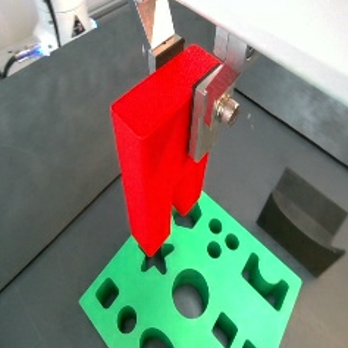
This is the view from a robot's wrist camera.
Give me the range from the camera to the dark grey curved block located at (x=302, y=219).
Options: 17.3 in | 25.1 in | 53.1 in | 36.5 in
17.3 in
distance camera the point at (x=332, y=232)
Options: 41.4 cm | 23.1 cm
41.4 cm
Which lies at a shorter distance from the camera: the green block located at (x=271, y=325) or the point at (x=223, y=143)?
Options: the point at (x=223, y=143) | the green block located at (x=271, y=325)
the green block located at (x=271, y=325)
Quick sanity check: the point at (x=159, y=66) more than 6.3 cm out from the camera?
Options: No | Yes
Yes
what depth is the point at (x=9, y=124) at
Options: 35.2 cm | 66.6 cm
35.2 cm
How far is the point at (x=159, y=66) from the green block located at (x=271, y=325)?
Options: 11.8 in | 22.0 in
11.8 in
